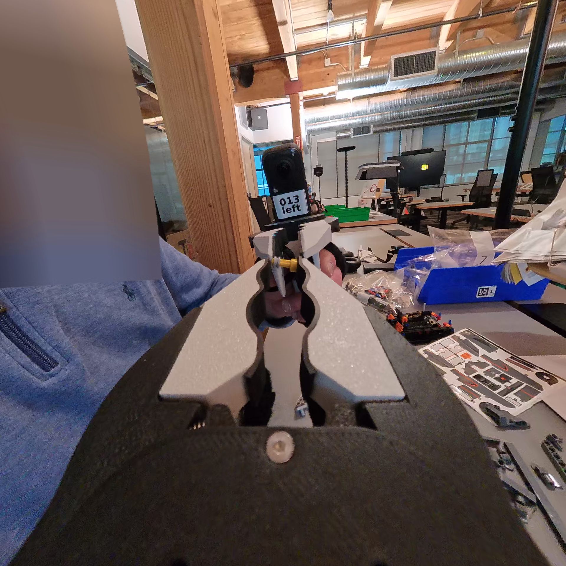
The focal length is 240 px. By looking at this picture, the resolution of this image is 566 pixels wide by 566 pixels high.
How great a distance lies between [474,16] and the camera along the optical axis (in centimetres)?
300.7

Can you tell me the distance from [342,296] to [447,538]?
71 mm

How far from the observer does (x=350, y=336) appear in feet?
0.264

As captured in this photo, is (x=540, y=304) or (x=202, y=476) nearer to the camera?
(x=202, y=476)

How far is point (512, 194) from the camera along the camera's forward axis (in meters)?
0.929

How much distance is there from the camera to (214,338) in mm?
79

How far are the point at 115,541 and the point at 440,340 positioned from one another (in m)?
0.535

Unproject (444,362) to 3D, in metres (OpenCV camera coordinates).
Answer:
(0.282, 0.138, 0.414)

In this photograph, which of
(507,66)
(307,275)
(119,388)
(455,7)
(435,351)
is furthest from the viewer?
(507,66)

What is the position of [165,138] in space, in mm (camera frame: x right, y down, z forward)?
(-1731, -2130, 3491)

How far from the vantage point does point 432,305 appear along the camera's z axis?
0.608m

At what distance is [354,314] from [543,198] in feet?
19.801

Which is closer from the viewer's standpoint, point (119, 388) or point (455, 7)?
point (119, 388)

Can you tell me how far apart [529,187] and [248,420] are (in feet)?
20.669

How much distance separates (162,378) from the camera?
67 millimetres

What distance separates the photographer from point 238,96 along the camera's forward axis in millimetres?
4707

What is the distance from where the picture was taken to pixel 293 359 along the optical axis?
1.539ft

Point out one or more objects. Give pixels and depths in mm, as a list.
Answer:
- thin grey beam (281, 280): 198 mm
- sticker sheet (490, 373): 382 mm
- yellow pin (289, 263): 146 mm
